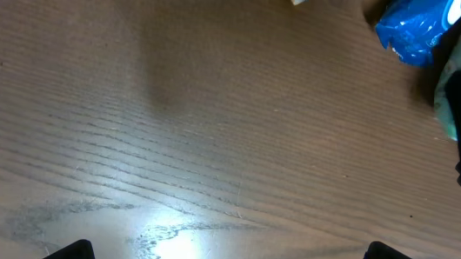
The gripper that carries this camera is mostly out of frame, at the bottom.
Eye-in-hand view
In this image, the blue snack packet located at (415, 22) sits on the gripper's right.
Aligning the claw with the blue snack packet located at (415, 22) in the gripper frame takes 4.8 inches to the right and 2.8 inches up.
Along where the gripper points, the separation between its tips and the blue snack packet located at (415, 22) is 5.1 inches.
